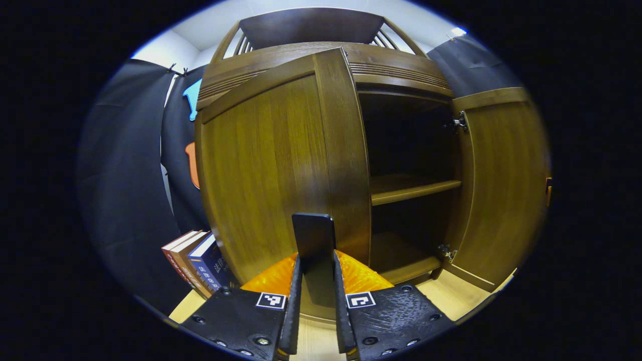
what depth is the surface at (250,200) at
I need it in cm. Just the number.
18.4

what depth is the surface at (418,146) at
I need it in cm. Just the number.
42.0

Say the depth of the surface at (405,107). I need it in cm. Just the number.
29.3

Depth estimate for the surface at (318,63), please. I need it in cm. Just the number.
11.6

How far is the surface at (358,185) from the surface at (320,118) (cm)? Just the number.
7.5

